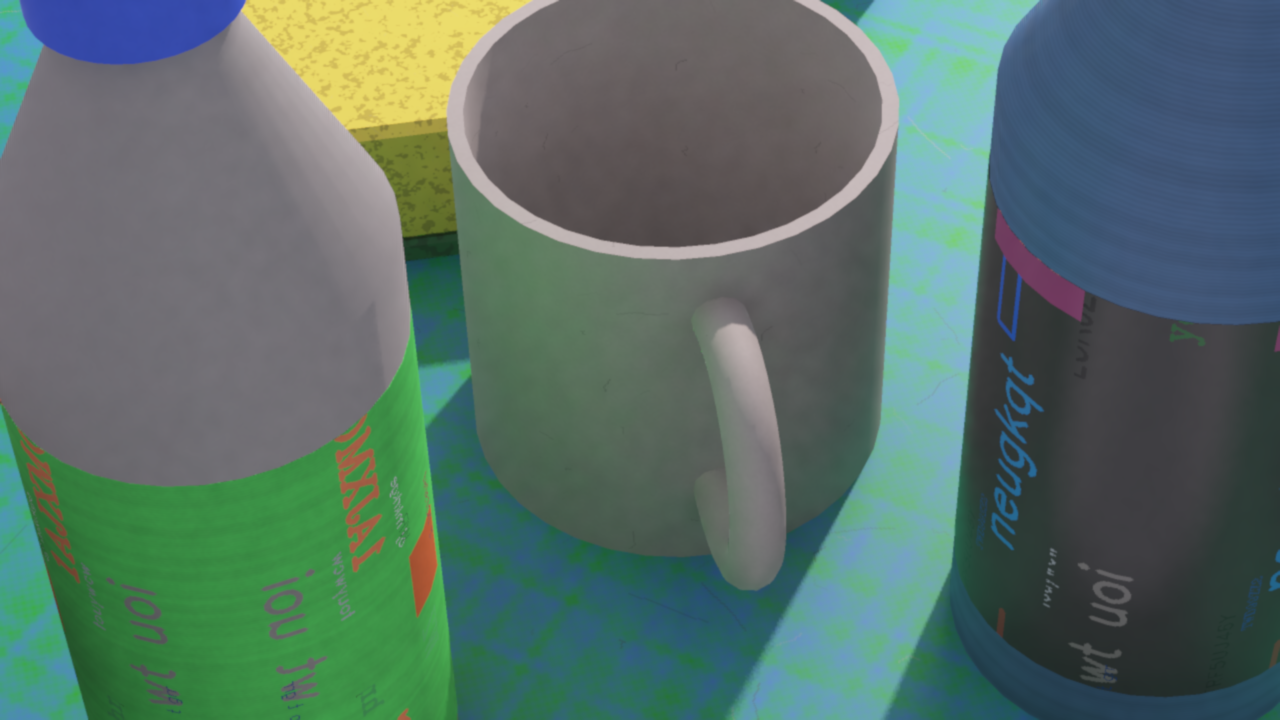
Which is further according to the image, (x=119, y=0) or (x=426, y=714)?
(x=426, y=714)

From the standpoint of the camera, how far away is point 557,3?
50.8 centimetres

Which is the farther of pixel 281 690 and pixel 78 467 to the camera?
pixel 281 690

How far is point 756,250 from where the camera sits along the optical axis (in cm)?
45.8

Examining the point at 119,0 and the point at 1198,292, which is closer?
the point at 119,0

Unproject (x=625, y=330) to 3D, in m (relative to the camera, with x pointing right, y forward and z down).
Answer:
(-0.003, 0.470, -0.005)

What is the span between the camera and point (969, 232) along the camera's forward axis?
0.574 meters

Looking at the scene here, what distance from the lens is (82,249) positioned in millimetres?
357

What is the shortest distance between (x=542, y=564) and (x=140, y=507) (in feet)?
0.469

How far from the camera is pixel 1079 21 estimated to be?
399 mm

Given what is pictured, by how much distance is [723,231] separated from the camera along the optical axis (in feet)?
1.828

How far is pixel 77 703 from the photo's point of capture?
0.490m

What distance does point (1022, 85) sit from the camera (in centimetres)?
40.8

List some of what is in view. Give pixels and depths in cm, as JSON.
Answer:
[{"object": "mug", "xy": [663, 321], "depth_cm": 46.7}]

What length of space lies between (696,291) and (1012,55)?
76mm

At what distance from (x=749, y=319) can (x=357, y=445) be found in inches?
3.87

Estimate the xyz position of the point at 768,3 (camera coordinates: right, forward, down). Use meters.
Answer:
(0.025, 0.511, -0.068)

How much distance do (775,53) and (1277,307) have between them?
146mm
